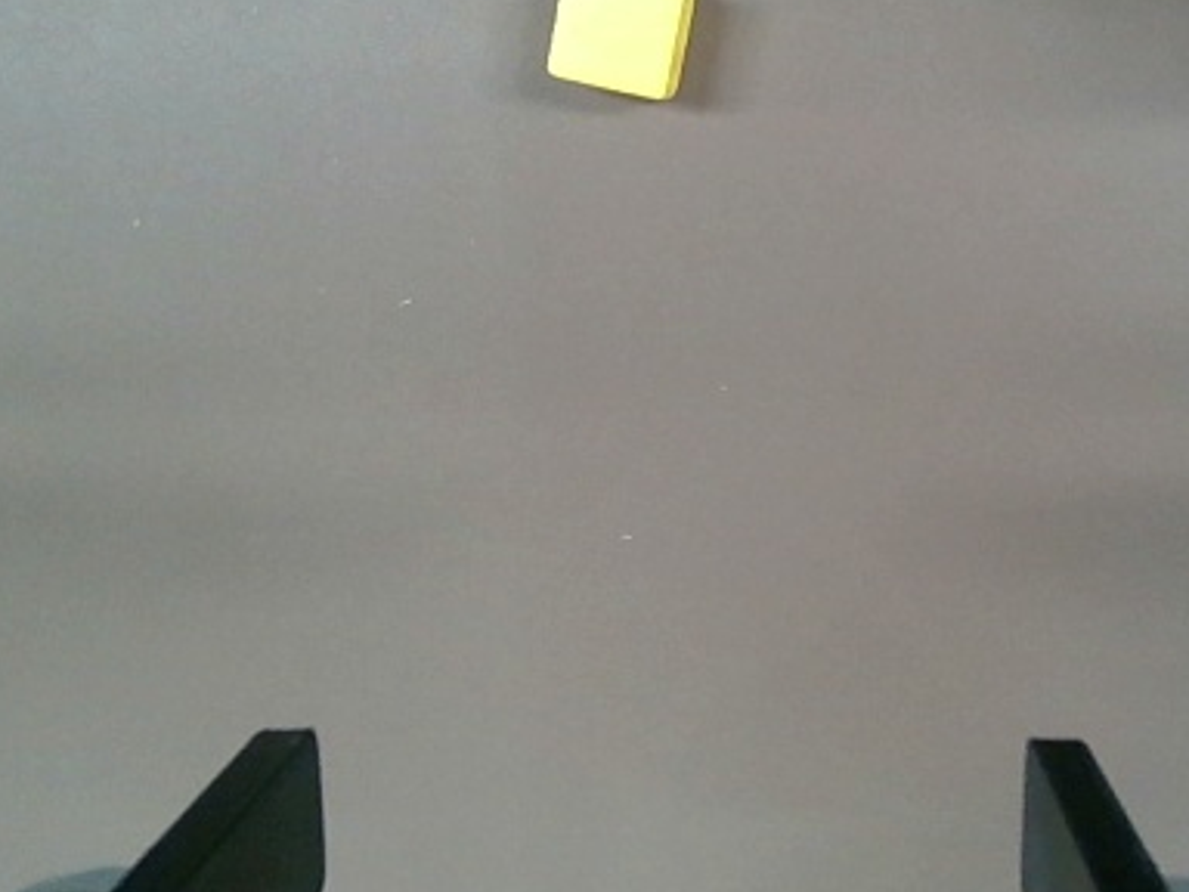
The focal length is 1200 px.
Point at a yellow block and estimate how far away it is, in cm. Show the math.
Location: (620, 17)
Edge pixels: (557, 15), (685, 41)
Span in the image = sqrt((685 - 557)**2 + (41 - 15)**2) = 131 px
Actual span ~ 5.3 cm
Distance from the camera = focal length * actual span / span in the image = 1200 * 5.3 / 131 = 48.5 cm
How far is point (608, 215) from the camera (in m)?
0.550
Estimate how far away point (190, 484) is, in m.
0.584
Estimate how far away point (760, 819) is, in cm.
61.5
